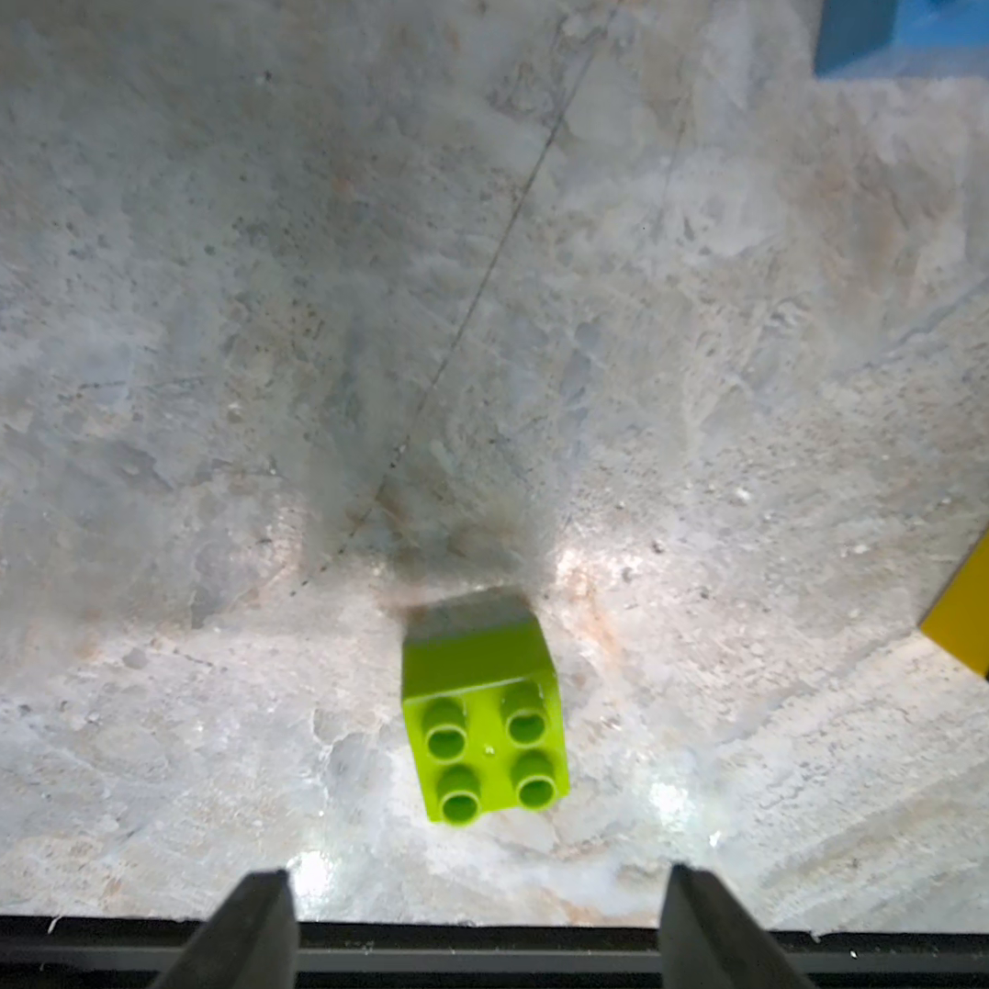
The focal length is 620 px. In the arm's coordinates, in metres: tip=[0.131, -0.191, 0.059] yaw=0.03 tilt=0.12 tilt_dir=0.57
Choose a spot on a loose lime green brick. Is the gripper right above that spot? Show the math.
Loose lime green brick: at (487, 724)
Going straight down, the gripper lands at: (460, 756)
Error right in the picture: about 0.006 m
Error up in the picture: about 0.004 m
Picture right, in the arm's axes = (cos(yaw), sin(yaw)) = (cos(0.03), sin(0.03)) = (1.000, 0.030)
Picture up, in the arm's axes = (-sin(yaw), cos(yaw)) = (-0.030, 1.000)
Move = error right * picture right + error up * picture up = 0.006 * (1.000, 0.030) + 0.004 * (-0.030, 1.000) = (0.006, 0.004) m
Target = tip + move = (0.131, -0.191) + (0.006, 0.004) = (0.137, -0.187) m
Distance to move = sqrt(0.006^2 + 0.004^2) = 0.007 m
Lined up (within 0.02 m)? 0.007 < 0.02, so yes
